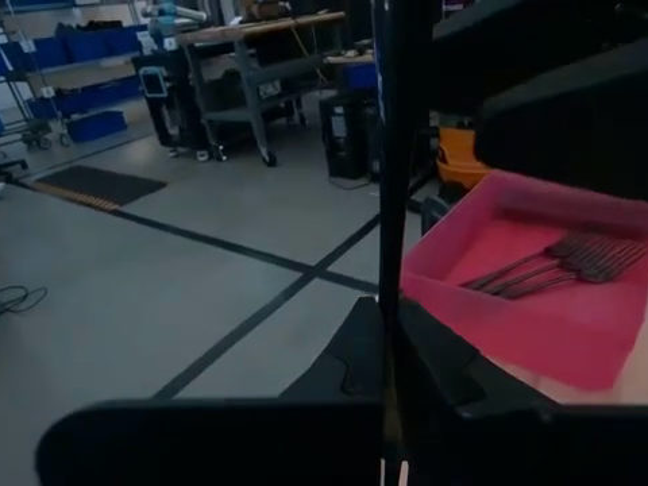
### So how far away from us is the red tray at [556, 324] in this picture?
Its depth is about 29.8 cm.

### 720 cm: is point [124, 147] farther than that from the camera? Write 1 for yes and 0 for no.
0

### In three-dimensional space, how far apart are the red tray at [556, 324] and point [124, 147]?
~492.3 cm

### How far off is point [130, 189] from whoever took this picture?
Looks like 344.8 cm.

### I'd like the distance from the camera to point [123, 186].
Somewhere near 352.9 cm.

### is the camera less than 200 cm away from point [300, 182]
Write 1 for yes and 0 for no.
0

